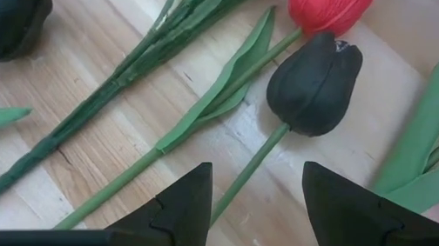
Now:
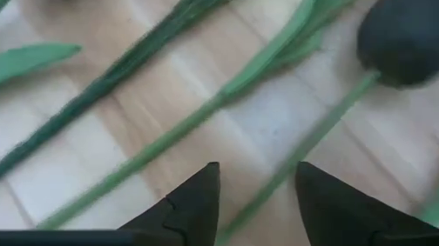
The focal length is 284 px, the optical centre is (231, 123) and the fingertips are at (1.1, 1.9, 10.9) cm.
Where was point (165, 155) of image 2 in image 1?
[108, 203]
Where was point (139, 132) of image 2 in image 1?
[85, 183]
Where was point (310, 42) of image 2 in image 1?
[232, 99]
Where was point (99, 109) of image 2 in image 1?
[48, 164]
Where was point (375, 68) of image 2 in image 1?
[285, 121]
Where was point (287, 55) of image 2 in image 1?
[213, 112]
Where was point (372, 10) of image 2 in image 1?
[277, 71]
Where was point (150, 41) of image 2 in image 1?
[94, 101]
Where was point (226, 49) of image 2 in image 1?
[164, 104]
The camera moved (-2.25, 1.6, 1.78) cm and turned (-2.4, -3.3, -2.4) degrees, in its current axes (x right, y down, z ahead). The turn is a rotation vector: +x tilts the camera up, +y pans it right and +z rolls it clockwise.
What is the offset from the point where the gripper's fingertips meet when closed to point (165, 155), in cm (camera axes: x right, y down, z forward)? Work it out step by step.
Same point in image 1: (108, 203)
Lens distortion: small
Without the rotation = (108, 203) rotated by (2.4, 3.3, 2.4) degrees = (125, 184)
Shift in x = 125 - 165 = -40 px
Pixels from centre = 125 - 231 = -106 px
Depth = (focal length × move right - pixels from centre × move ahead) / shift = (284 × (-2.25) - (-106) × 1.78) / (-40) = (-639 - (-188.68)) / (-40) = -450.32 / (-40) = 11.3 cm
Right of the camera = (x - centre x) × depth / focal length = (165 - 231) × 11.3 / 284 = -2.6 cm
Down from the camera = (y - centre y) × depth / focal length = (155 - 123) × 11.3 / 284 = 1.3 cm
From the fingertips = (right, down, depth) - fingertips = (-2.6, 1.3, 11.3) - (1.1, 1.9, 10.9) = (-3.7, -0.6, 0.4) cm
Is that point where the fingertips would close? maybe
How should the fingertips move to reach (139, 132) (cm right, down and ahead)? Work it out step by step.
Same point in image 1: (85, 183)
Lens distortion: small
Without the rotation = (85, 183) rotated by (2.4, 3.3, 2.4) degrees = (104, 164)
Shift in x = 104 - 139 = -35 px
Pixels from centre = 104 - 231 = -127 px
Depth = (focal length × move right - pixels from centre × move ahead) / shift = (284 × (-2.25) - (-127) × 1.78) / (-35) = (-639 - (-226.06)) / (-35) = -412.94 / (-35) = 11.8 cm
Right of the camera = (x - centre x) × depth / focal length = (139 - 231) × 11.8 / 284 = -3.8 cm
Down from the camera = (y - centre y) × depth / focal length = (132 - 123) × 11.8 / 284 = 0.4 cm
From the fingertips = (right, down, depth) - fingertips = (-3.8, 0.4, 11.8) - (1.1, 1.9, 10.9) = (-4.9, -1.5, 0.9) cm
Is that point where the fingertips would close? maybe
